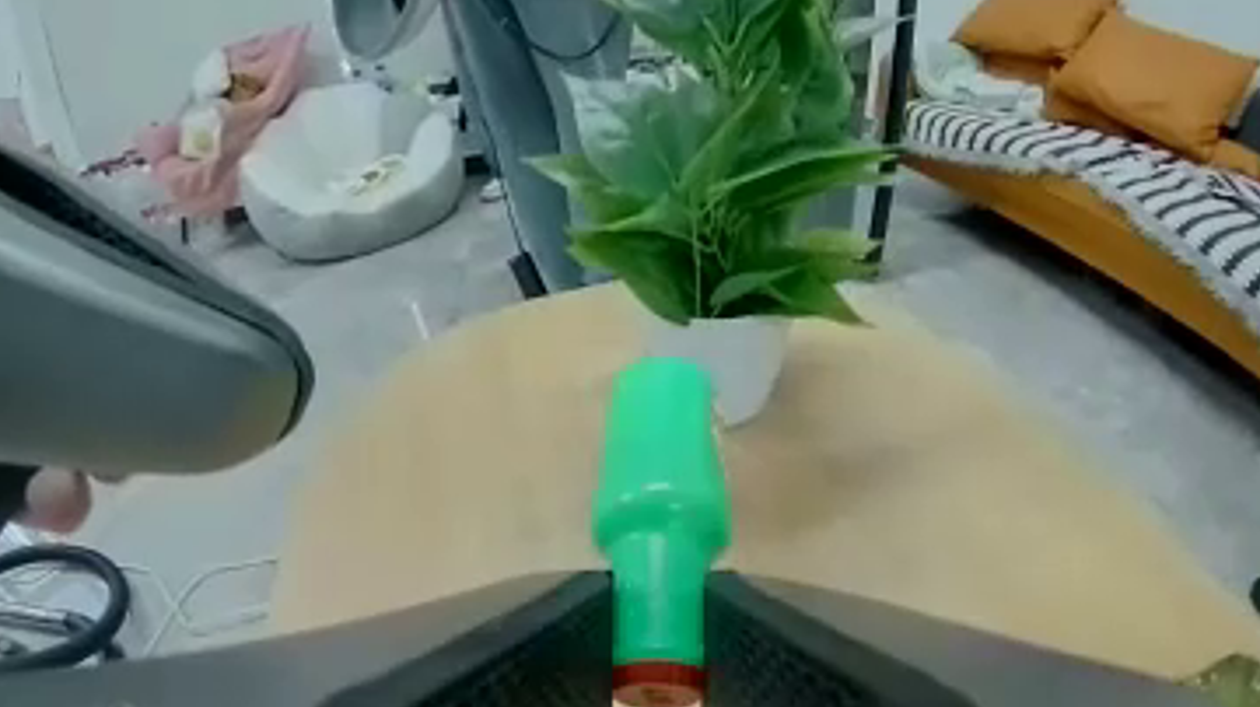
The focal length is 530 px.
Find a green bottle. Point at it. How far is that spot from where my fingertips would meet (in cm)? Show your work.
Where the fingertips would meet: at (628, 569), depth ≈ 10.7 cm
Green bottle: at (656, 474), depth ≈ 12.3 cm
Ahead = object depth - fingertip depth = 12.3 - 10.7 = 1.6 cm
Right of the fingertips ≈ 0.6 cm
Down from the fingertips ≈ -1.6 cm
Distance = √(ahead² + right² + down²) = √(1.6² + 0.6² + (-1.6)²) = 2.3 cm
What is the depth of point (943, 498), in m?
0.285
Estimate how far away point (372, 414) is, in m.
0.381
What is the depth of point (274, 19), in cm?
207.6
